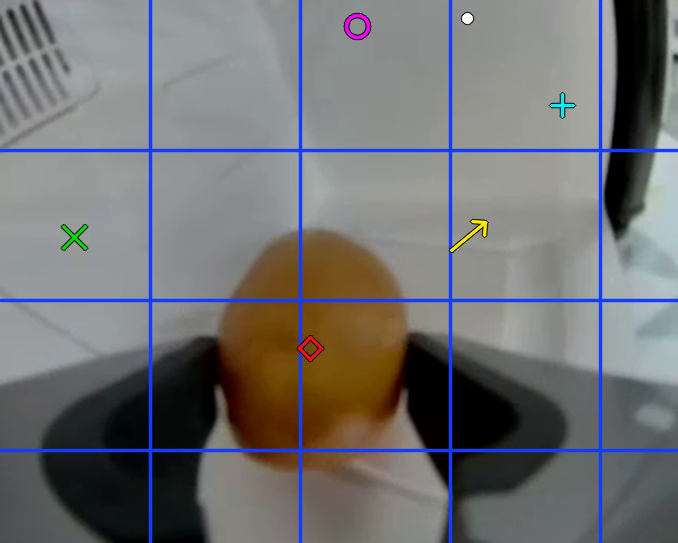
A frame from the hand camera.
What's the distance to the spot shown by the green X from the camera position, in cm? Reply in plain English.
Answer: Somewhere near 9.2 cm.
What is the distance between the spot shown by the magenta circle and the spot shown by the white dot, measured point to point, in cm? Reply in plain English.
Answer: It's about 6.2 cm.
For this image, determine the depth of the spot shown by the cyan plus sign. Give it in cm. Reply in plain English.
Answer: It's about 12.0 cm away.
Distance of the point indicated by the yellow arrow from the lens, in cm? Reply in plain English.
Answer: The depth is 17.6 cm.
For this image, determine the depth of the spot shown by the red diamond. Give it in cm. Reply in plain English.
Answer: Somewhere near 7.7 cm.
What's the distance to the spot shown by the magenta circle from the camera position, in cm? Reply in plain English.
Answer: Around 12.7 cm.
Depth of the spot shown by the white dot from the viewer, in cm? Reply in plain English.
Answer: That's 10.5 cm.
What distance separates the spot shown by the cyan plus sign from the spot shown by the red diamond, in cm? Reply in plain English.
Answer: Roughly 16.9 cm.
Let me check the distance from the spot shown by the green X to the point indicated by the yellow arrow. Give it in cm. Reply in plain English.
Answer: Approximately 21.8 cm.
